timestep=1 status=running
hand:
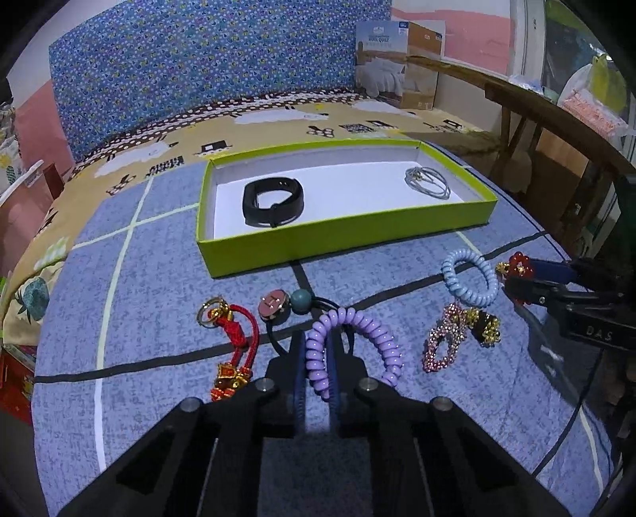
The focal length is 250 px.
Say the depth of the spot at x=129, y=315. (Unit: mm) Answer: 138 millimeters.
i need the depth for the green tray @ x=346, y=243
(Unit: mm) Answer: 172 millimeters.
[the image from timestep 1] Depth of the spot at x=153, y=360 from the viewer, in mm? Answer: 118 millimeters.
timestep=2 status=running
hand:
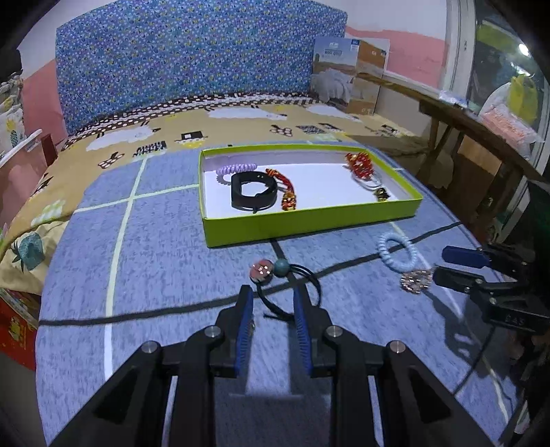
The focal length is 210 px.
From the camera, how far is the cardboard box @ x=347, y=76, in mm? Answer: 922 millimeters.
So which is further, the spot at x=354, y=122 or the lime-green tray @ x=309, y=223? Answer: The spot at x=354, y=122.
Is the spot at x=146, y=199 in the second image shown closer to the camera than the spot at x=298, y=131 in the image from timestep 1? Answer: Yes.
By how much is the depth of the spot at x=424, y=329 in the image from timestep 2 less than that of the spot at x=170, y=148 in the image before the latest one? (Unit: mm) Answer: 439 millimeters.
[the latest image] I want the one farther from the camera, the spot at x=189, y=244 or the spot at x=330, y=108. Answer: The spot at x=330, y=108.
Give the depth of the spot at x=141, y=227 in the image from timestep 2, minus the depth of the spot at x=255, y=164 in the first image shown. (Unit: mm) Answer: -56 millimeters.
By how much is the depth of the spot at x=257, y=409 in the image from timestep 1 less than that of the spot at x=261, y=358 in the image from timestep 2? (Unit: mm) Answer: 57 millimeters.
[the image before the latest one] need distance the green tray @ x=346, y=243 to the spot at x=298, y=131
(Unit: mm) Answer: 583 millimeters.
